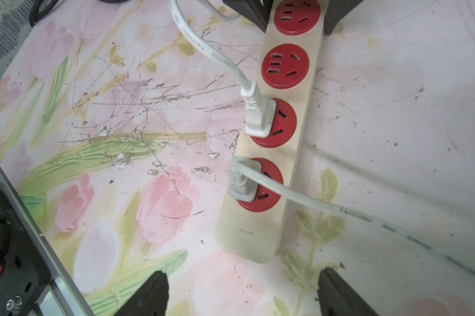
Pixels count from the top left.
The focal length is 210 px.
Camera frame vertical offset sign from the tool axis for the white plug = up
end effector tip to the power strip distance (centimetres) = 10
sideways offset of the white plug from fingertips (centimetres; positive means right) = +1
